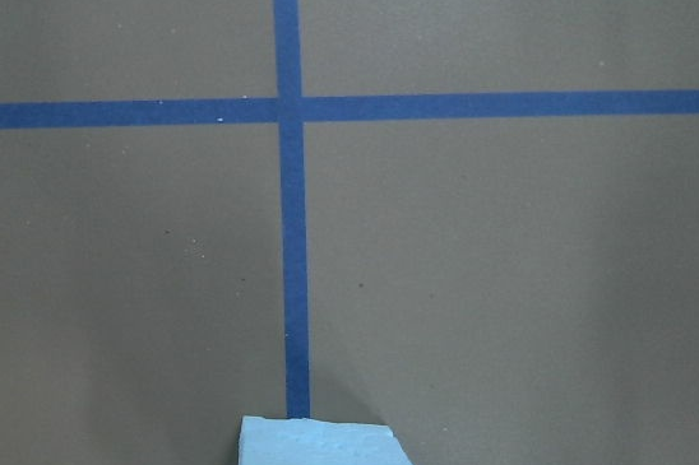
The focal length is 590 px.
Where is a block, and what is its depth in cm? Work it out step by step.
Location: (291, 457)
Endpoints: (240, 457), (409, 461)
Size in the image = sqrt((409 - 240)^2 + (461 - 457)^2) = 169 px
Actual size ≈ 6.1 cm
Distance from the camera = focal length * actual size / size in the image = 590 * 6.1 / 169 = 21.3 cm
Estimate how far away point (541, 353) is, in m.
0.255
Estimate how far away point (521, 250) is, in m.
0.252
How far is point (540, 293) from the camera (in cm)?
25.4
